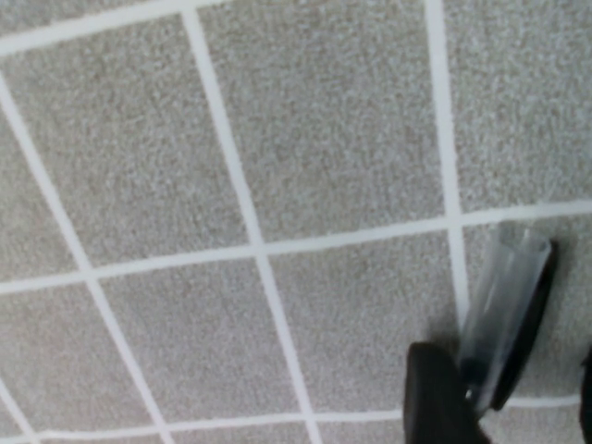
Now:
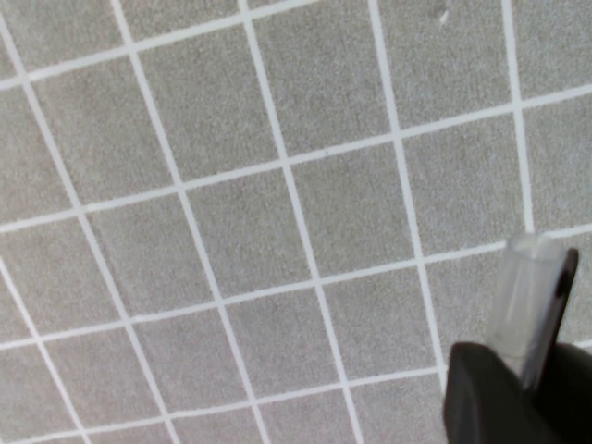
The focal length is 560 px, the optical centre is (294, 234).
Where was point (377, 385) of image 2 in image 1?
[364, 422]
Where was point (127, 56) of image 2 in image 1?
out of view
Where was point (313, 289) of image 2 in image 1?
[252, 261]
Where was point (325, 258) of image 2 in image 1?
[273, 207]
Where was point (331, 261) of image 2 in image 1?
[285, 213]
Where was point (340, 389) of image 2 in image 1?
[302, 423]
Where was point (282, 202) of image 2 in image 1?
[186, 90]
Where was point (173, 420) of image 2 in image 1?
[43, 441]
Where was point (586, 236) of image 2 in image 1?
out of view
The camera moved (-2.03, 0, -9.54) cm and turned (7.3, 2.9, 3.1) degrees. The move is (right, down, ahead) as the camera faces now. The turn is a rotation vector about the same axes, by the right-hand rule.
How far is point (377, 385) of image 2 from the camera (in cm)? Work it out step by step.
In image 1: (364, 422)
Lens distortion: small
Corrected for the turn = (364, 422) rotated by (-7.3, -2.9, -3.1) degrees = (351, 500)
Parallax in y = 500 - 385 = 115 px
Pixels from centre = 500 - 234 = 266 px
Depth = (focal length · move down - pixels from centre · move ahead) / parallax = (560 · 0 - 266 · (-9.54)) / 115 = (0 - (-2537.64)) / 115 = 2537.64 / 115 = 22.1 cm
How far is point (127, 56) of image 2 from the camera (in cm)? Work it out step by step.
In image 1: out of view, so can't triangulate
Depth ≈ 17.5 cm
